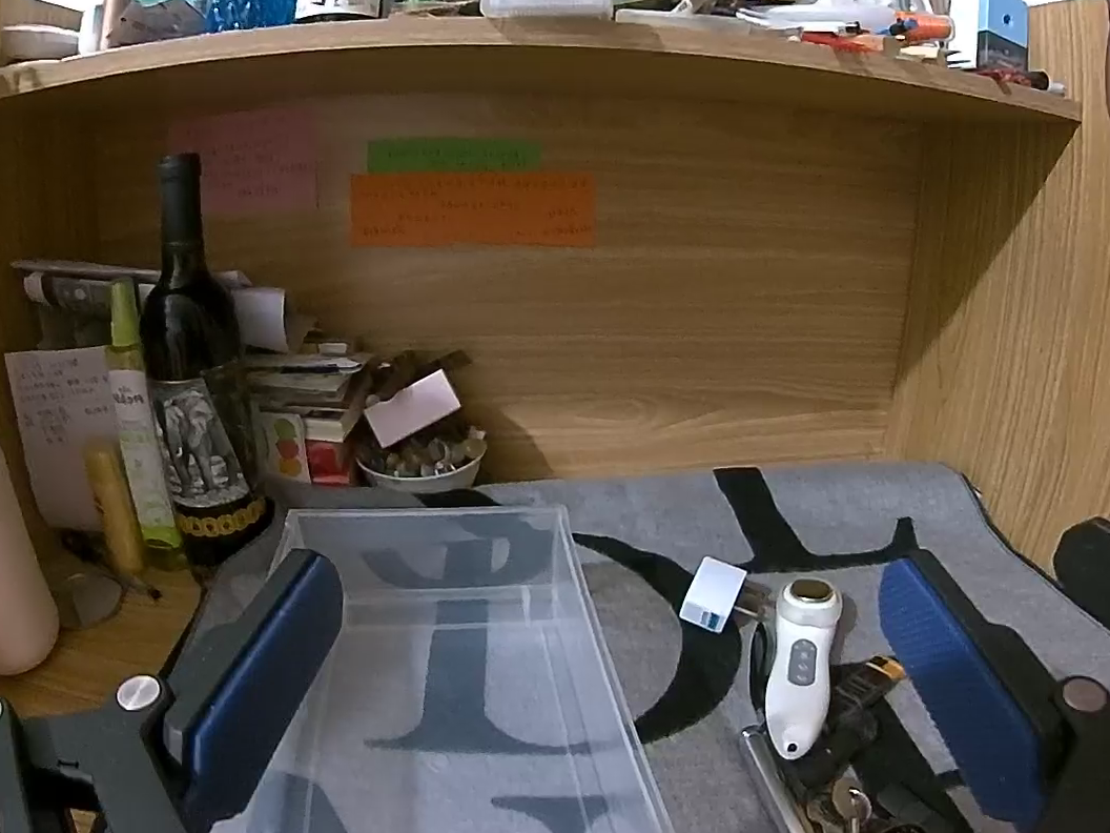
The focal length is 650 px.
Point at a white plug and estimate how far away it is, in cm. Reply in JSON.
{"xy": [710, 595], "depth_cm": 37.1}
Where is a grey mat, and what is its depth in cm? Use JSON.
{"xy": [822, 534], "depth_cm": 48.4}
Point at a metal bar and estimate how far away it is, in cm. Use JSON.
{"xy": [786, 806], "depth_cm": 23.7}
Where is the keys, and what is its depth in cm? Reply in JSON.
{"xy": [843, 814], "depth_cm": 23.2}
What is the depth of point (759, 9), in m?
0.375
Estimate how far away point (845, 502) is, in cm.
51.8
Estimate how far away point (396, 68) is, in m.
0.357
